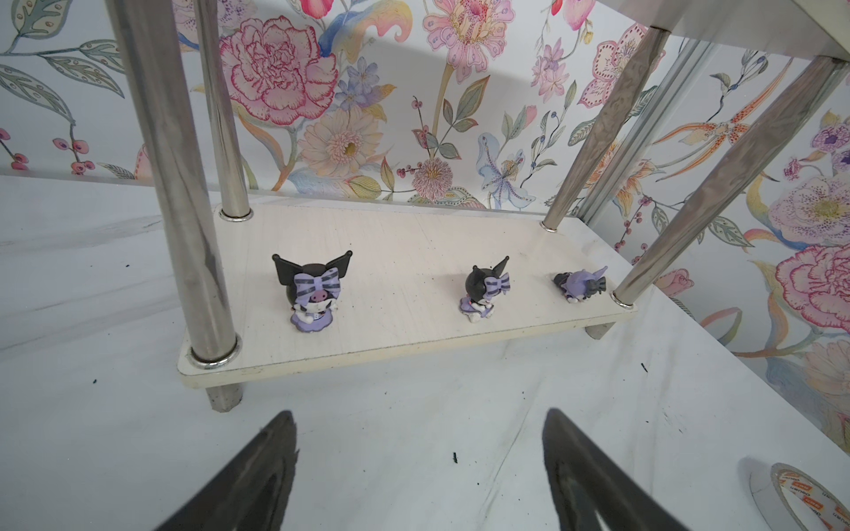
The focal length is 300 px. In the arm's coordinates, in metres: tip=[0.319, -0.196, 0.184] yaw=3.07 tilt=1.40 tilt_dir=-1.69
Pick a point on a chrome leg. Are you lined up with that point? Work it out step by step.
Chrome leg: pixel (771, 139)
Going straight down, the gripper lands: below the image
Gap right in the image ≈ 0.311 m
Gap up in the image ≈ 0.230 m
Image right, in the arm's axes = (cos(yaw), sin(yaw)) = (cos(3.07), sin(3.07)) = (-0.997, 0.072)
Image up, in the arm's axes = (-sin(yaw), cos(yaw)) = (-0.072, -0.997)
Move = gap right · image right + gap up · image up = 0.311 · (-0.997, 0.072) + 0.230 · (-0.072, -0.997) = (-0.327, -0.207) m
Goal = tip + move = (0.319, -0.196) + (-0.327, -0.207) = (-0.008, -0.403) m
Distance to move = √((-0.327)² + (-0.207)²) = 0.387 m
Lined up (within 0.02 m)? 0.387 ≥ 0.02, so no
